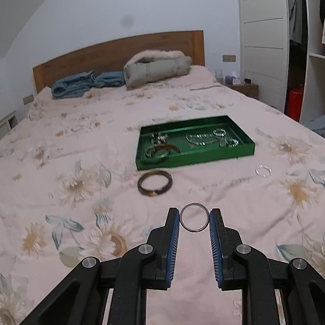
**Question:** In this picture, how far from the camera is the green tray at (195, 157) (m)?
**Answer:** 0.431 m

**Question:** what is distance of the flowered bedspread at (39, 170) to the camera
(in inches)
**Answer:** 21.0 in

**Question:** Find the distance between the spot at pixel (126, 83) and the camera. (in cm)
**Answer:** 144.6 cm

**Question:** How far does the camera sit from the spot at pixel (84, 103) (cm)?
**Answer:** 130.1 cm

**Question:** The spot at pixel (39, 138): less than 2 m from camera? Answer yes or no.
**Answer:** Yes

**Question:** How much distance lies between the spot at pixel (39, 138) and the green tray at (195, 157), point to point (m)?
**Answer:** 0.833 m

